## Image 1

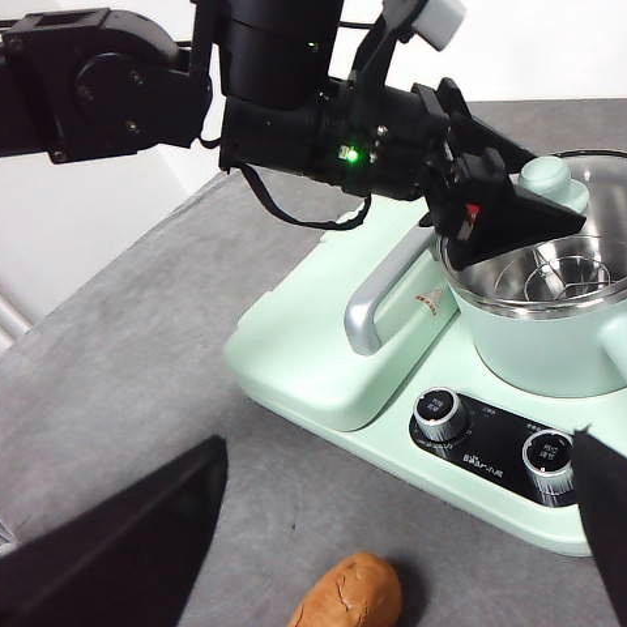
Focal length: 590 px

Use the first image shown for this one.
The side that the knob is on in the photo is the right.
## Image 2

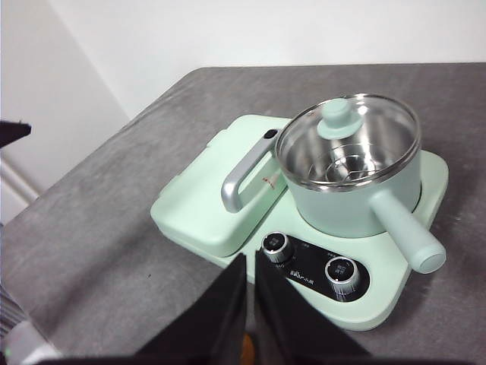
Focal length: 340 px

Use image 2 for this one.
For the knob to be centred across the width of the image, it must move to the left.
